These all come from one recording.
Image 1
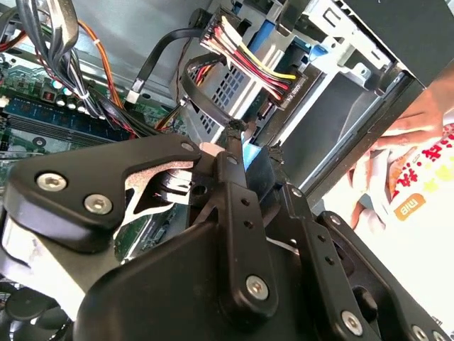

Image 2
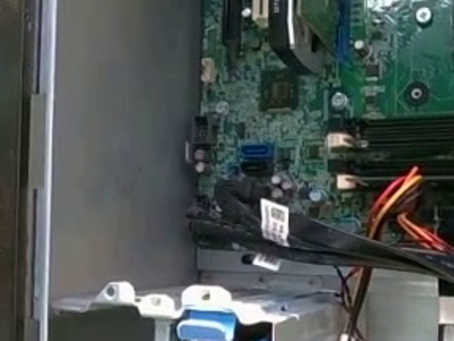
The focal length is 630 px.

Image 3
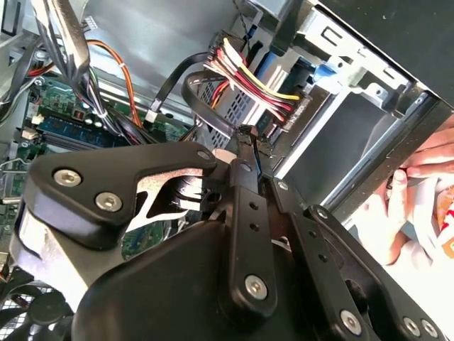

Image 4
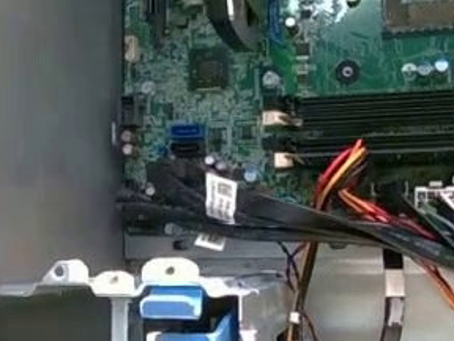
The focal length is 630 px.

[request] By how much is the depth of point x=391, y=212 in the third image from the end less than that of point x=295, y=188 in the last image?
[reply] 0.067 meters
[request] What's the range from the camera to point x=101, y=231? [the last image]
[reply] 0.312 meters
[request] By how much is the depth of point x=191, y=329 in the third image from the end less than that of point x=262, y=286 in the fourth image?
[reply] 0.033 meters
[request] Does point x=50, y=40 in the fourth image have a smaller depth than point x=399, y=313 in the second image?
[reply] yes
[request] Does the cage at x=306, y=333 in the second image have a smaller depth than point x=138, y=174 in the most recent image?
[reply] yes
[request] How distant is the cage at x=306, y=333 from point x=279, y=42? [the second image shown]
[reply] 0.125 meters
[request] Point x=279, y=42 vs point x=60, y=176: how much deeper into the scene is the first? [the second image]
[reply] 0.042 meters
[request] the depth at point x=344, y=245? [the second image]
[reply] 0.249 meters
